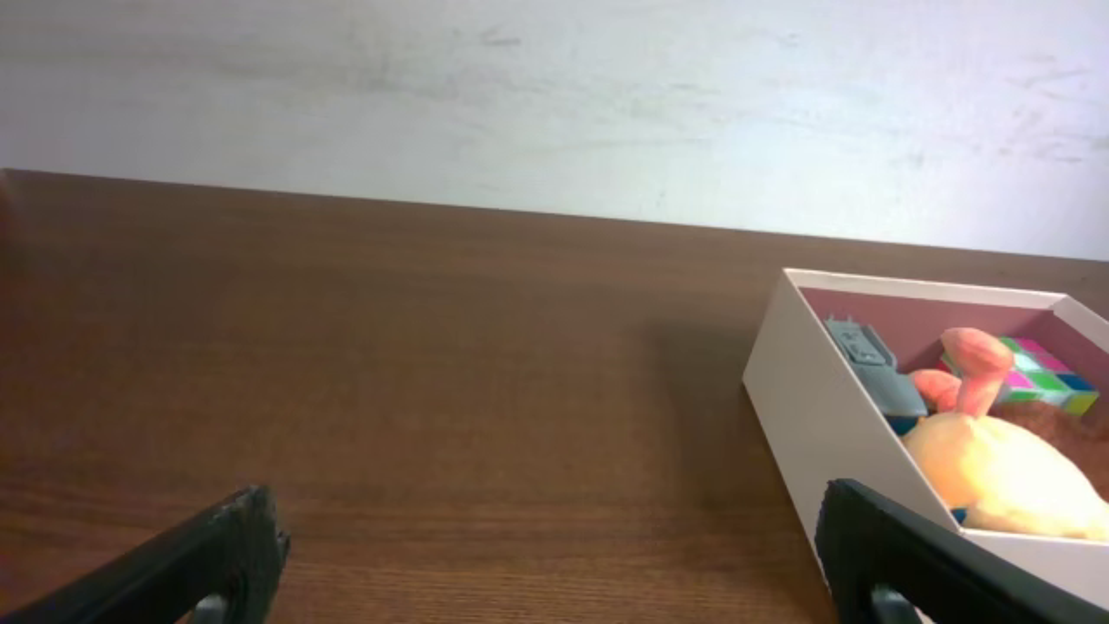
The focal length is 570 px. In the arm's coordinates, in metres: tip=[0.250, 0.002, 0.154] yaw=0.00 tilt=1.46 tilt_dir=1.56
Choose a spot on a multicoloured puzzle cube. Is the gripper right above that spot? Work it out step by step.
Multicoloured puzzle cube: at (1042, 380)
Spot straight below the gripper: below the picture
Offset right in the picture ≈ 0.308 m
Offset up in the picture ≈ 0.204 m
Picture right, in the arm's axes = (cos(yaw), sin(yaw)) = (cos(0.00), sin(0.00)) = (1.000, 0.000)
Picture up, in the arm's axes = (-sin(yaw), cos(yaw)) = (0.000, 1.000)
Move = offset right · picture right + offset up · picture up = 0.308 · (1.000, 0.000) + 0.204 · (0.000, 1.000) = (0.308, 0.204) m
New position = tip + move = (0.250, 0.002) + (0.308, 0.204) = (0.558, 0.206) m
Distance to move = √(0.308² + 0.204²) = 0.369 m
Lined up (within 0.02 m)? 0.369 ≥ 0.02, so no
